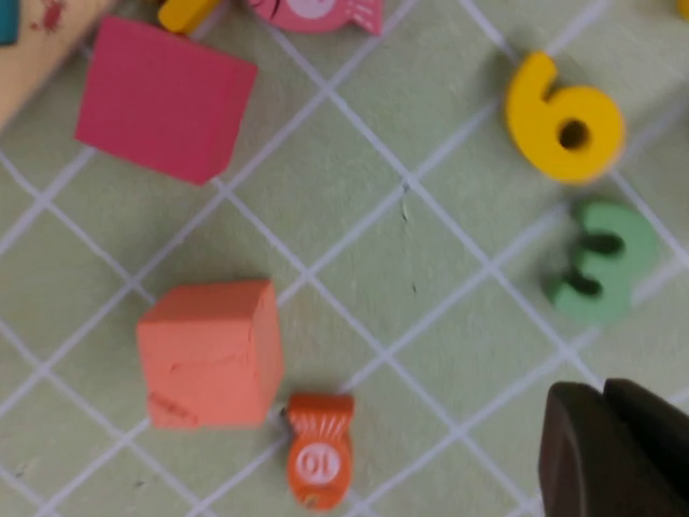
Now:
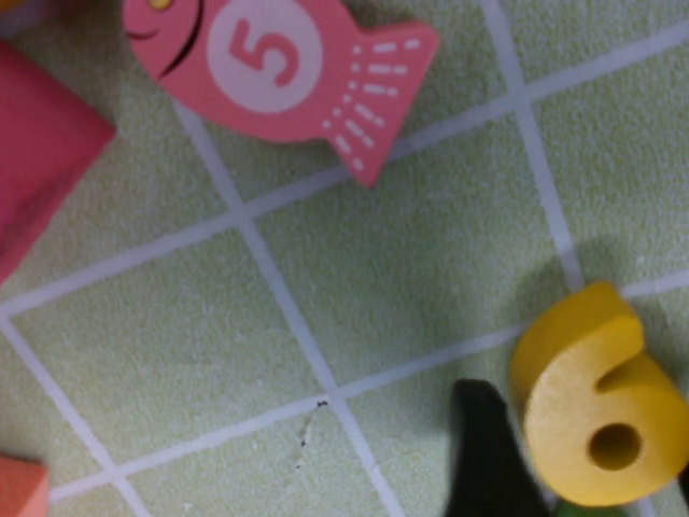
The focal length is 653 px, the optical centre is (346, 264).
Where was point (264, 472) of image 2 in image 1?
[389, 245]
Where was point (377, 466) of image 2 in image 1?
[452, 219]
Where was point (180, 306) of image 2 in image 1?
[313, 153]
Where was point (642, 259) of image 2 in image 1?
[541, 29]
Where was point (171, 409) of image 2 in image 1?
[326, 220]
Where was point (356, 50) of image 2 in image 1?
out of view
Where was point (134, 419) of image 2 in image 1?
[308, 233]
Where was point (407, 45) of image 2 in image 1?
out of view
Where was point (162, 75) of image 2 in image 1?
[270, 18]
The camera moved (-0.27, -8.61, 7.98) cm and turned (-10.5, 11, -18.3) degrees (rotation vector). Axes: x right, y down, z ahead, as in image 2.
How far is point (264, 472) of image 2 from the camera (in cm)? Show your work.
Same point in image 1: (389, 245)
Lens distortion: small
Without the rotation = (389, 245) rotated by (10.5, -11, 18.3) degrees = (288, 119)
Shift in y = 119 - 472 = -353 px
Pixels from centre = 119 - 264 = -145 px
Depth = (focal length · move down - pixels from centre · move ahead) / shift = (653 · (-8.61) - (-145) · 7.98) / (-353) = (-5622.33 - (-1157.1)) / (-353) = -4465.23 / (-353) = 12.6 cm
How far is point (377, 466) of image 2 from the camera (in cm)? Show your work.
Same point in image 1: (452, 219)
Lens distortion: small
Without the rotation = (452, 219) rotated by (10.5, -11, 18.3) degrees = (357, 116)
Shift in y = 116 - 466 = -350 px
Pixels from centre = 116 - 264 = -148 px
Depth = (focal length · move down - pixels from centre · move ahead) / shift = (653 · (-8.61) - (-148) · 7.98) / (-350) = (-5622.33 - (-1181.04)) / (-350) = -4441.29 / (-350) = 12.7 cm
